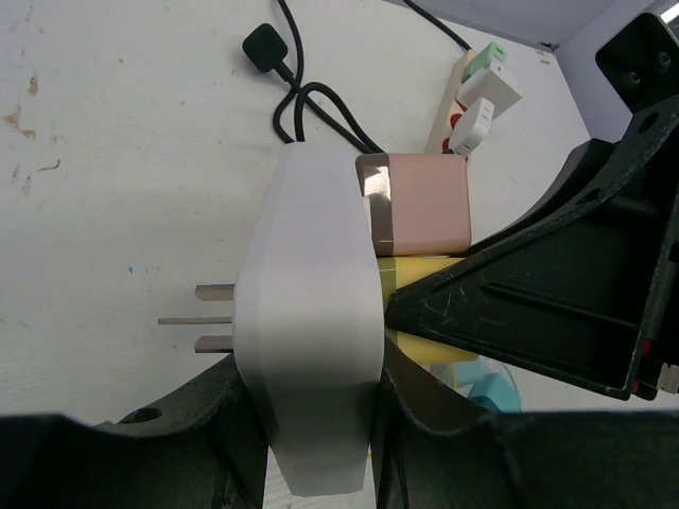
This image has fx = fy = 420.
Seen from the camera, the surface at column 23, row 210 lies at a depth of 27.0 cm.
The camera's distance to the white multi-socket adapter at column 310, row 318 comes out to 8.2 cm.
The camera is separated from the surface at column 268, row 295 by 8.3 cm.
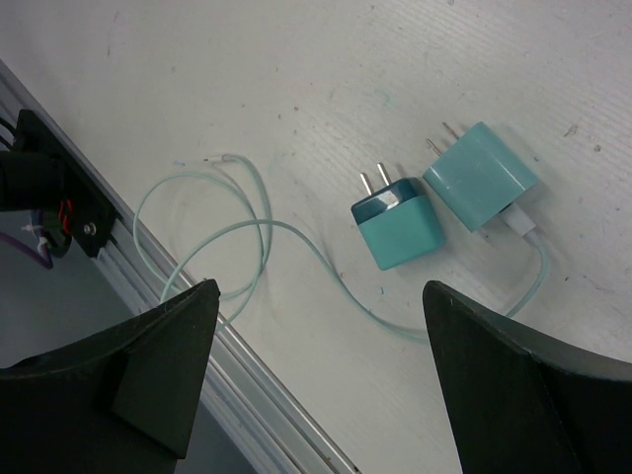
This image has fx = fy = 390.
Seen from the camera, the surface at column 600, row 159 lies at a depth of 19.2 cm.
The camera's distance to the surface at column 88, row 90 comes out to 40.1 cm.
The camera is separated from the surface at column 50, row 117 by 44.7 cm.
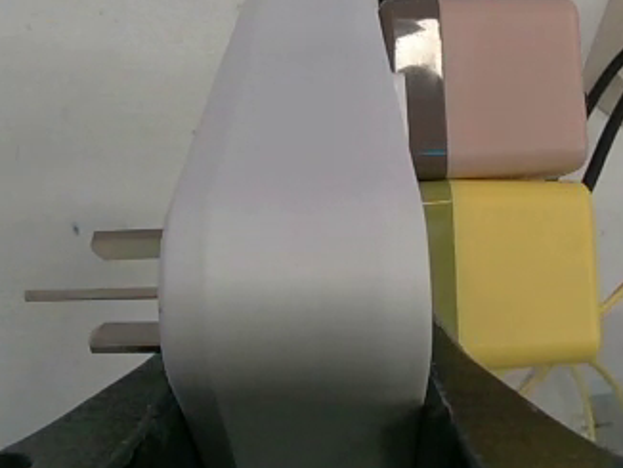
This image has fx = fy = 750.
Seen from the camera, the white socket adapter at column 304, row 291 lies at a depth of 8.2 cm.
The camera's distance to the pink cube plug at column 495, row 90 comes out to 15.5 cm.
The camera is separated from the yellow cube plug at column 513, row 272 by 15.4 cm.
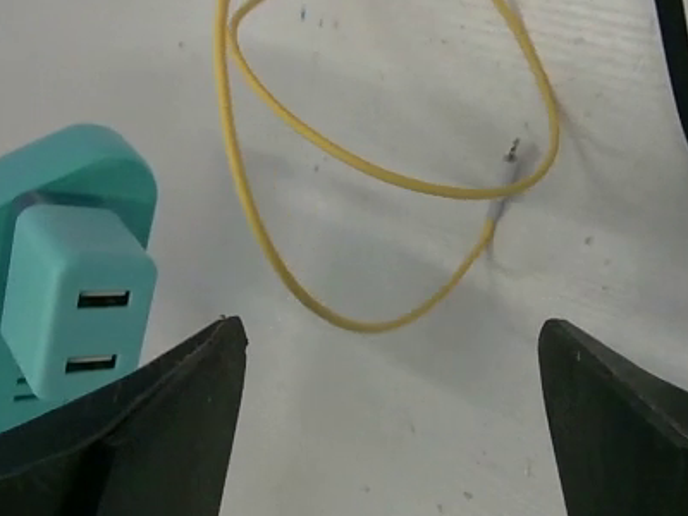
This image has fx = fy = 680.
Seen from the camera, the surface at column 382, row 379 lies at a depth of 28.0 cm.
The camera's distance to the surface at column 491, row 200 comes out to 24.0 cm.
The camera is separated from the surface at column 544, row 384 by 14.4 cm.
